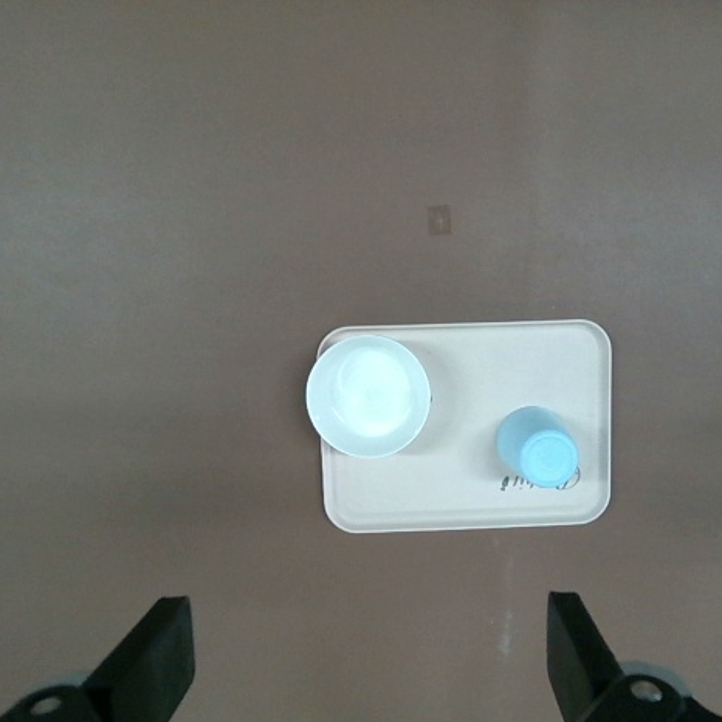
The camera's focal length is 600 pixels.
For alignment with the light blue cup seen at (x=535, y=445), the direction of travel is right.
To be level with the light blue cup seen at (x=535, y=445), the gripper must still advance 39 centimeters.
